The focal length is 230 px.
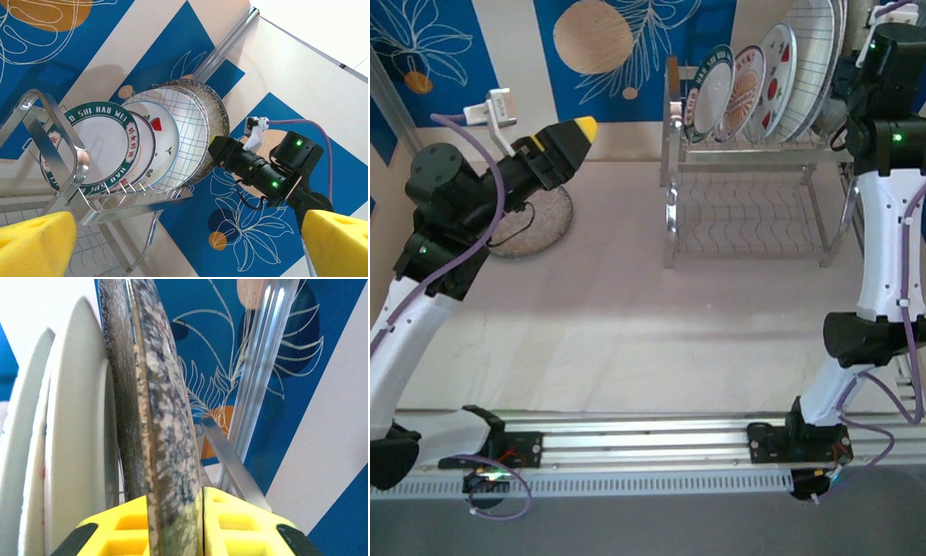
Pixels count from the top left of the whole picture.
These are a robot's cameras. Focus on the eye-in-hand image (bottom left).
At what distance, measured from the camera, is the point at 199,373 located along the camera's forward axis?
16.75 inches

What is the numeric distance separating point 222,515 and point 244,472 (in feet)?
0.577

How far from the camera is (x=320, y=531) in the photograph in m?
0.367

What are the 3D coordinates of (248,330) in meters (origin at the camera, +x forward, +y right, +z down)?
(0.401, 0.116, -0.154)

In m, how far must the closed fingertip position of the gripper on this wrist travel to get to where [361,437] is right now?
0.294

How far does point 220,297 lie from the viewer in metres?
0.352

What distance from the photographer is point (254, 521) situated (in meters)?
0.067

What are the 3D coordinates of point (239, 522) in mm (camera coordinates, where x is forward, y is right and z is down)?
(72, 18, 33)

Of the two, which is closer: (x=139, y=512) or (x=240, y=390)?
(x=139, y=512)

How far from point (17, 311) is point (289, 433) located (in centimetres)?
45.2

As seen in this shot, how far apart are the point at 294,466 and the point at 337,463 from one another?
89 millimetres

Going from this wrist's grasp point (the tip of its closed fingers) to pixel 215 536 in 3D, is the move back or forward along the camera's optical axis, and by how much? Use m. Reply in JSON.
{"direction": "back", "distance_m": 0.036}

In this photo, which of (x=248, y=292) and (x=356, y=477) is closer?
(x=356, y=477)

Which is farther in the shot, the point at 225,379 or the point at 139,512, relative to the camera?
the point at 225,379

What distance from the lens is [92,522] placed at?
64 millimetres

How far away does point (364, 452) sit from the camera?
0.283 meters

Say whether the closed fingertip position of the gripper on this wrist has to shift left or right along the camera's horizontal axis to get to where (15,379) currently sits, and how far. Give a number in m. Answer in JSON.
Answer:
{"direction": "left", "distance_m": 0.251}

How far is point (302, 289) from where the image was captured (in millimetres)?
331

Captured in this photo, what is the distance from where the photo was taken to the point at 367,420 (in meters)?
0.274

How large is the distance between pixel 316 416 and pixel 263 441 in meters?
0.149

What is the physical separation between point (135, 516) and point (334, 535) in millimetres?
393

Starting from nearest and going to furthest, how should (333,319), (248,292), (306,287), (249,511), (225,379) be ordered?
(249,511)
(333,319)
(306,287)
(248,292)
(225,379)

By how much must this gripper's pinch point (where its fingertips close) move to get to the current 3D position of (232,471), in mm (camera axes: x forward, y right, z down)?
(143, 50, 23)

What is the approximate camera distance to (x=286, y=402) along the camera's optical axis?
0.400 metres

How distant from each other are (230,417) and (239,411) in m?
0.030

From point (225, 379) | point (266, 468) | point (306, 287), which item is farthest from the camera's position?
point (266, 468)

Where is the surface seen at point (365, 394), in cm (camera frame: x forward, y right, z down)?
(27.2, 22.2, -2.8)
